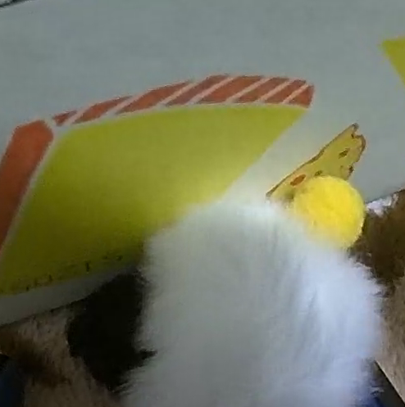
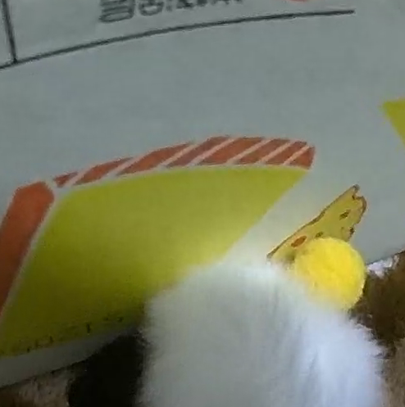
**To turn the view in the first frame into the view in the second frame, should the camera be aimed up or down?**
Up

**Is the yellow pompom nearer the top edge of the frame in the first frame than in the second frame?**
Yes

